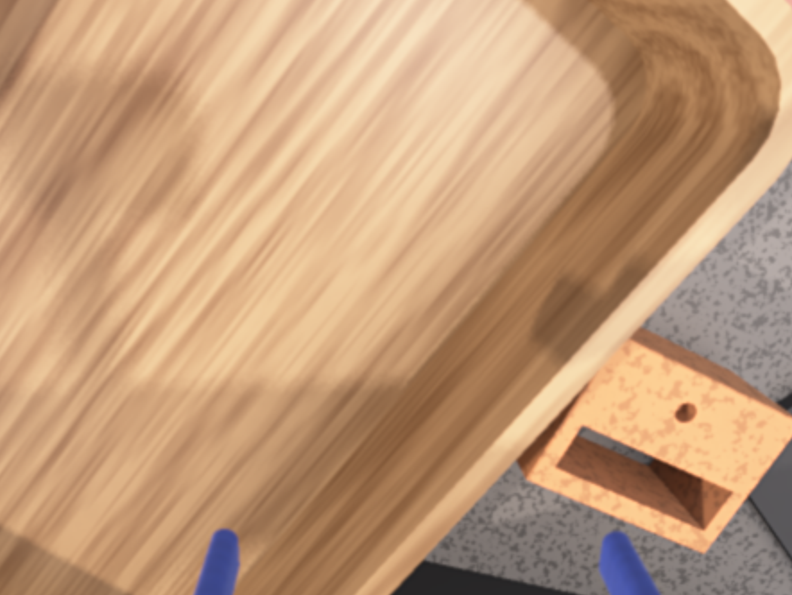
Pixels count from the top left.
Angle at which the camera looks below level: 71°
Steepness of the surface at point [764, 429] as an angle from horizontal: 0°
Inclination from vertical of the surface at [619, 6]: 0°
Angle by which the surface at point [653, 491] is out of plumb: 0°
